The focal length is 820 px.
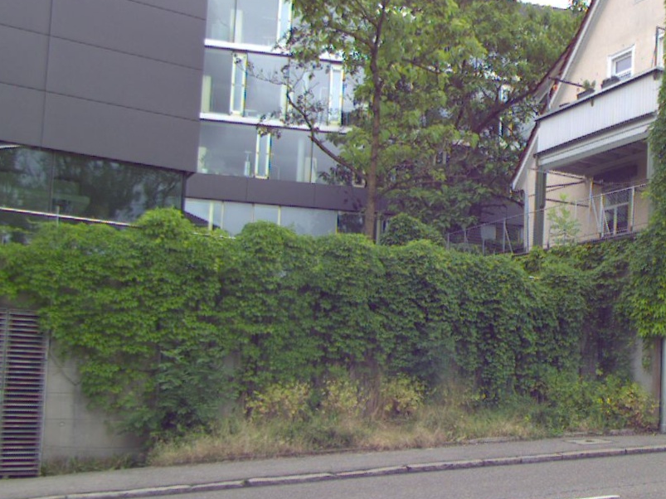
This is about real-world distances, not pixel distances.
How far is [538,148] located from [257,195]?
56.9 ft

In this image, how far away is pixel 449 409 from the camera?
44.5 ft

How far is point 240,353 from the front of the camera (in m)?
12.9

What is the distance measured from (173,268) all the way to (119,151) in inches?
232

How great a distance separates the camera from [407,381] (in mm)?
13583

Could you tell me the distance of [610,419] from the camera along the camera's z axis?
14179 millimetres

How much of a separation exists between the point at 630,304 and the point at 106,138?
10.8 metres

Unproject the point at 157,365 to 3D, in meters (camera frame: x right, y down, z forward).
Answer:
(-2.46, 1.60, 11.98)

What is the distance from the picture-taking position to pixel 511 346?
48.2ft

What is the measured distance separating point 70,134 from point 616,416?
1178 centimetres

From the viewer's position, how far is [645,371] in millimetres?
14500

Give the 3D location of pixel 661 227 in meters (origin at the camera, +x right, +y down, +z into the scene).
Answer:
(5.99, -0.40, 14.38)

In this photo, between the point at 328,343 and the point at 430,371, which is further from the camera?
the point at 430,371

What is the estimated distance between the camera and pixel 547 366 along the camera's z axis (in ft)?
48.5

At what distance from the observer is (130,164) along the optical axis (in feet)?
59.0

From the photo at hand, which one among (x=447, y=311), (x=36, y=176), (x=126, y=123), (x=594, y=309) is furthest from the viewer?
(x=36, y=176)

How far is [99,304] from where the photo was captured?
12.1 m

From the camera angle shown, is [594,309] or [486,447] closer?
[486,447]

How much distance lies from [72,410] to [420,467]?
499 centimetres

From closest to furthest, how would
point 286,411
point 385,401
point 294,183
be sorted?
point 286,411 → point 385,401 → point 294,183

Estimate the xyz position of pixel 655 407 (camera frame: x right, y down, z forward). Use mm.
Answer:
(5857, 2746, 14083)

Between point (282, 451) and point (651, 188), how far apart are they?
8.08 meters
